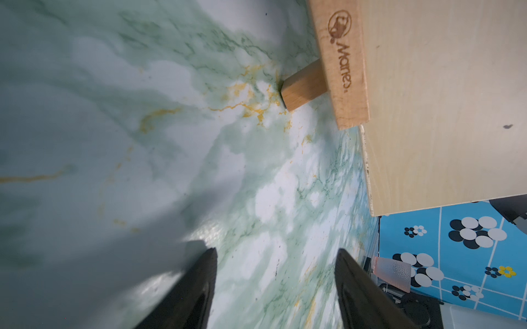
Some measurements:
The gap from the gripper tips to the plywood board located at (445, 132) is around 0.151m.
